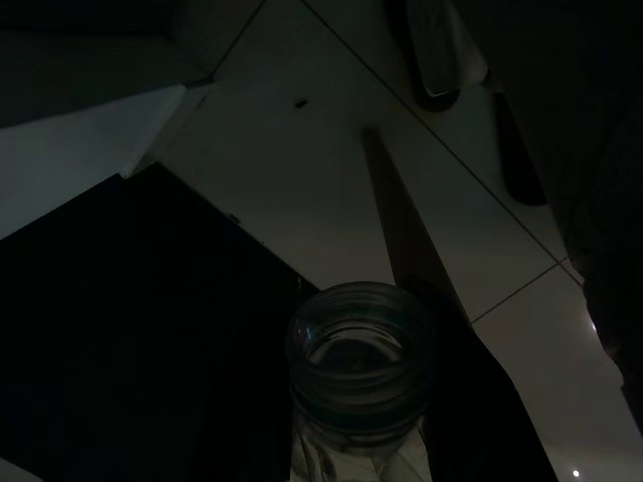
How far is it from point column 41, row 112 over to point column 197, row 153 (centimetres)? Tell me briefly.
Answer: Approximately 34.7 centimeters.
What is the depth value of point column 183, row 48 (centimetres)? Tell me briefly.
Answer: Estimated at 54.6 centimeters.
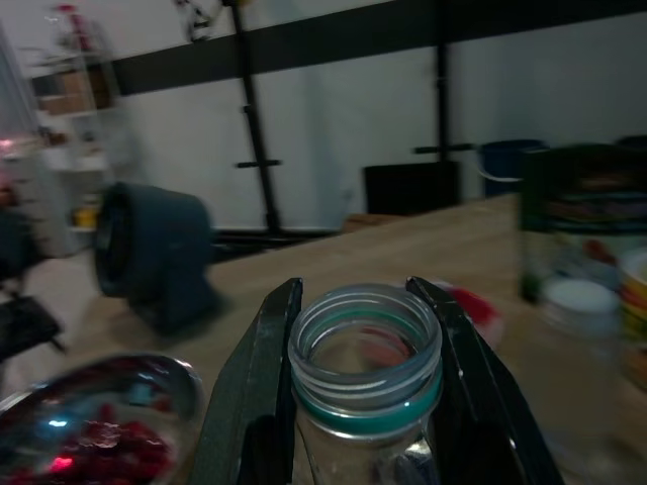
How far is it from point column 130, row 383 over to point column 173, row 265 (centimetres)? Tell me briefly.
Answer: Approximately 17.8 centimeters.
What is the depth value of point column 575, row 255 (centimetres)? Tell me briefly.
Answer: Estimated at 44.0 centimeters.
